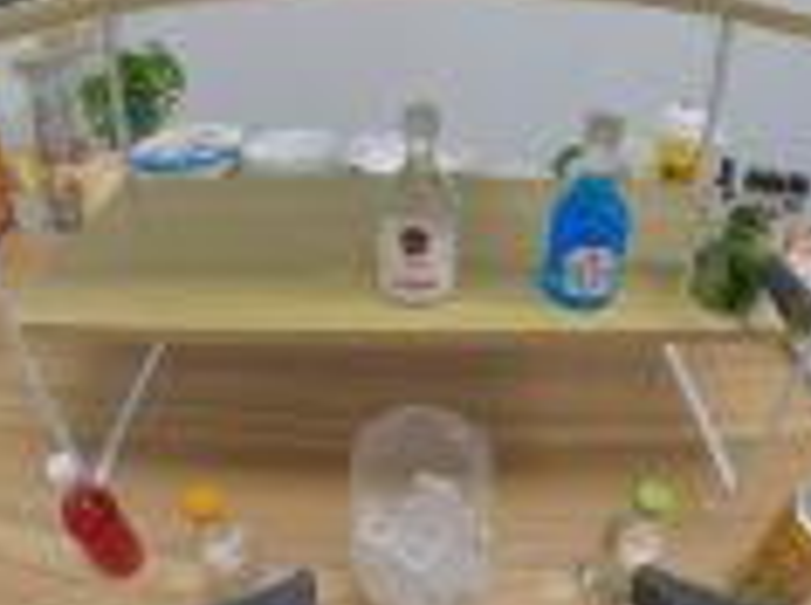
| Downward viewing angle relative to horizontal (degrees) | 35° |
